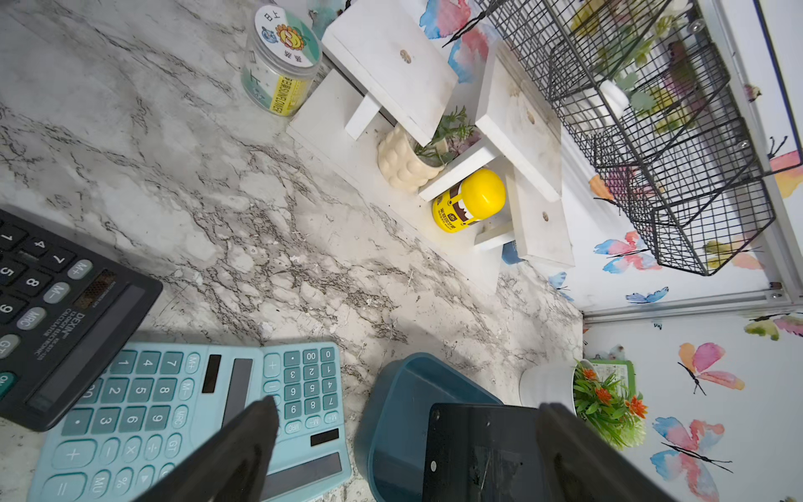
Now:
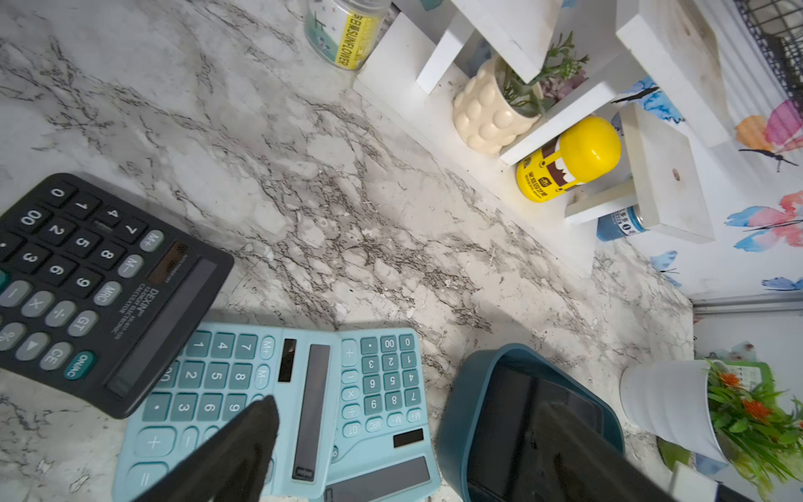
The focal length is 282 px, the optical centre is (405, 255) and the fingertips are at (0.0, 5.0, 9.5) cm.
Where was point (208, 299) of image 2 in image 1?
[135, 321]
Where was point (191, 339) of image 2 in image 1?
[116, 357]
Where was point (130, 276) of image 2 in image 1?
[56, 302]
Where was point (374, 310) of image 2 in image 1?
[299, 327]
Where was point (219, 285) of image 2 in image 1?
[147, 308]
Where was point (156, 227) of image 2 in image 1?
[84, 257]
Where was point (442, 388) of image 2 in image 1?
[361, 394]
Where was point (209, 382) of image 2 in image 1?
[132, 397]
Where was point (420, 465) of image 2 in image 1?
[334, 460]
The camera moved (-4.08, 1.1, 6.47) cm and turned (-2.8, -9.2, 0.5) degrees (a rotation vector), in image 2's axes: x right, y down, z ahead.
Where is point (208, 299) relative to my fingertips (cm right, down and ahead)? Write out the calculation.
Same point in image 1: (135, 321)
Lens distortion: small
With the camera's turn undone = (135, 321) rotated by (2.8, 9.2, -0.5) degrees = (213, 301)
Disparity in x = 213 − 208 = 5 px, too small to triangulate
Estimated depth ≈ 21.4 cm
Right of the camera ≈ -15.0 cm
Down from the camera ≈ 3.1 cm
Offset = (right, down, depth) − fingertips = (-15.0, 3.1, 21.4) − (0.0, 5.0, 9.5) = (-15.0, -1.9, 11.9) cm
Would the fingertips close on that exact spot? no
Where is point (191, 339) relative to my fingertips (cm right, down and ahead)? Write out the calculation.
Same point in image 1: (116, 357)
Lens distortion: small
With the camera's turn undone = (116, 357) rotated by (2.8, 9.2, -0.5) degrees = (200, 332)
Disparity in x = 200 − 191 = 9 px, too small to triangulate
Estimated depth ≈ 22.0 cm
Right of the camera ≈ -16.7 cm
Down from the camera ≈ 6.1 cm
Offset = (right, down, depth) − fingertips = (-16.7, 6.1, 22.0) − (0.0, 5.0, 9.5) = (-16.7, 1.1, 12.5) cm
Would the fingertips close on that exact spot? no
